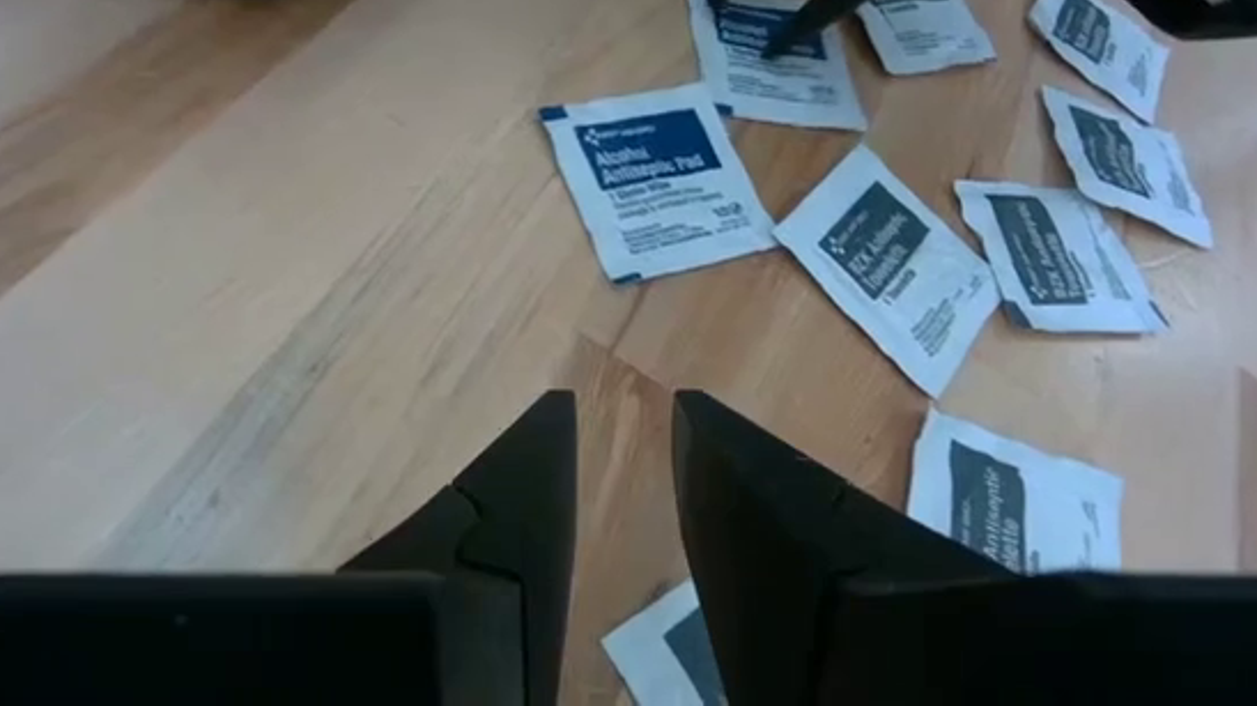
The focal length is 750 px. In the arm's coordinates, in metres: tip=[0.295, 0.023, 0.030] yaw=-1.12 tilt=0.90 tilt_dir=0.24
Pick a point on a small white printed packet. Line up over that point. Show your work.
Small white printed packet: pixel (927, 35)
Where the gripper would land: (560, 501)
Error right in the image ≈ 0.123 m
Error up in the image ≈ 0.159 m
Image right, in the arm's axes = (cos(yaw), sin(yaw)) = (cos(-1.12), sin(-1.12)) = (0.436, -0.900)
Image up, in the arm's axes = (-sin(yaw), cos(yaw)) = (0.900, 0.436)
Move = error right × image right + error up × image up = 0.123 × (0.436, -0.900) + 0.159 × (0.900, 0.436) = (0.197, -0.041) m
New position = tip + move = (0.295, 0.023) + (0.197, -0.041) = (0.492, -0.018) m
Distance to move = √(0.197² + (-0.041)²) = 0.201 m
Lined up to begin with (within 0.02 m)? 0.201 ≥ 0.02, so no
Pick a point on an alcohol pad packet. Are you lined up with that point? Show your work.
Alcohol pad packet: pixel (676, 219)
Where the gripper would land: (560, 501)
Error right in the image ≈ 0.029 m
Error up in the image ≈ 0.071 m
Image right, in the arm's axes = (cos(yaw), sin(yaw)) = (cos(-1.12), sin(-1.12)) = (0.436, -0.900)
Image up, in the arm's axes = (-sin(yaw), cos(yaw)) = (0.900, 0.436)
Move = error right × image right + error up × image up = 0.029 × (0.436, -0.900) + 0.071 × (0.900, 0.436) = (0.077, 0.005) m
New position = tip + move = (0.295, 0.023) + (0.077, 0.005) = (0.372, 0.028) m
Distance to move = √(0.077² + 0.005²) = 0.077 m
Lined up (within 0.02 m)? 0.077 ≥ 0.02, so no
